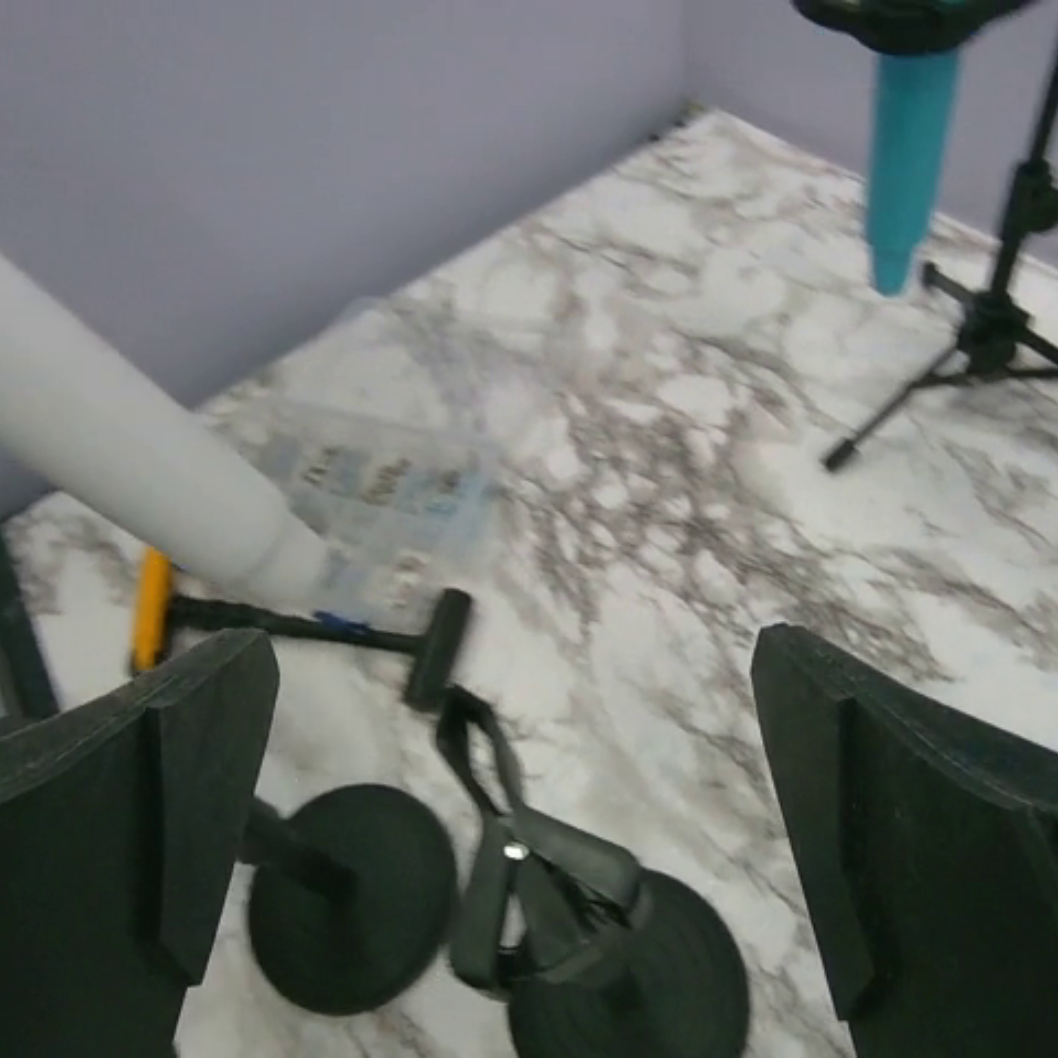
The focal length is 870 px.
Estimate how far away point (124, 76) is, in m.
0.556
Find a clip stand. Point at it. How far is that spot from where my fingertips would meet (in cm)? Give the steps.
Where the fingertips would meet: pixel (512, 648), depth ≈ 14.9 cm
Clip stand: pixel (609, 913), depth ≈ 21.7 cm
Ahead = object depth − fingertip depth = 21.7 − 14.9 = 6.8 cm
Right of the fingertips ≈ 2.1 cm
Down from the fingertips ≈ 7.6 cm
Straight-line distance = √(ahead² + right² + down²) = √(6.8² + 2.1² + 7.6²) = 10.4 cm
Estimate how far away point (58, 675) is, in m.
0.557
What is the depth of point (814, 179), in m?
0.707
